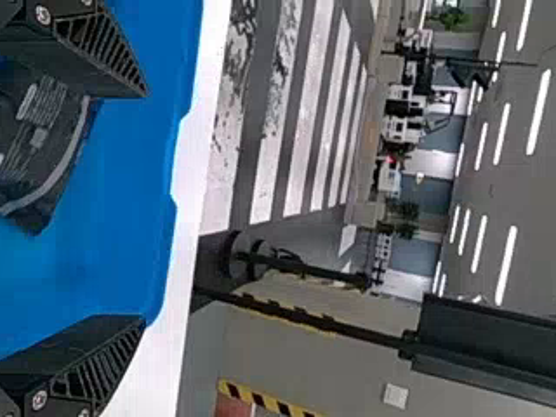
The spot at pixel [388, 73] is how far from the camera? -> 641.5 cm
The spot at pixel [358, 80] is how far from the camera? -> 561.3 cm
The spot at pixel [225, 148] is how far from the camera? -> 214.7 cm
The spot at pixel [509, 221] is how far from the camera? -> 599.6 cm
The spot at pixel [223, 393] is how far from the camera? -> 265.0 cm
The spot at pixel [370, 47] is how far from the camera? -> 605.9 cm
